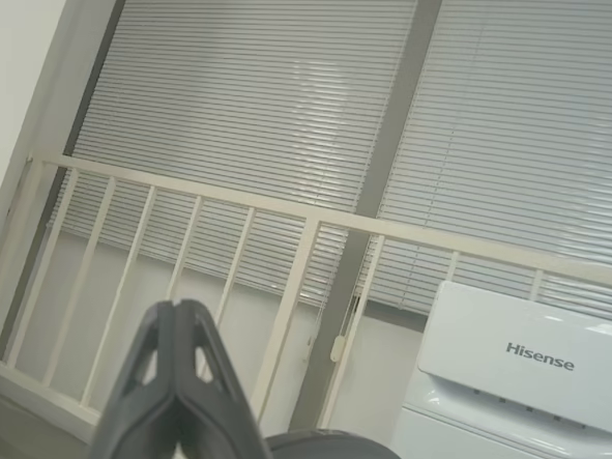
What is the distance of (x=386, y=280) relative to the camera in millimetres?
1266

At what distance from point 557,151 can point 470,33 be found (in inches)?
16.41

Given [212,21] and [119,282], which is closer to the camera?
[119,282]

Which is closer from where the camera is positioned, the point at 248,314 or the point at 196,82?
the point at 248,314

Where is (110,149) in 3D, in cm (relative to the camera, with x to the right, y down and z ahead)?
(-70.0, -28.8, 172.7)

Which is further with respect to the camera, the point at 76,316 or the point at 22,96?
the point at 76,316

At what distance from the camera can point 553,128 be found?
1445 mm

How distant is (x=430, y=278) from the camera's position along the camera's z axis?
49.11 inches

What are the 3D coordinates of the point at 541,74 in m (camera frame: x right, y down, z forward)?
(0.610, -0.412, 1.487)

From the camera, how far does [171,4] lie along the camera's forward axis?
1.833m

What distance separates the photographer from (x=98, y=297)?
142.3 centimetres

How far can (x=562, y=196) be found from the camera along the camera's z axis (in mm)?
1402

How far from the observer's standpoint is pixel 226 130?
1.651m

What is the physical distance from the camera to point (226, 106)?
1675 millimetres

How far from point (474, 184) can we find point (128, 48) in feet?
4.250

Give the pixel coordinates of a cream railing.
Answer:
(310,244)

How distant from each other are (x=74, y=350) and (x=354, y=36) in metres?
1.295

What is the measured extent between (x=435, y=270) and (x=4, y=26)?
1186 mm
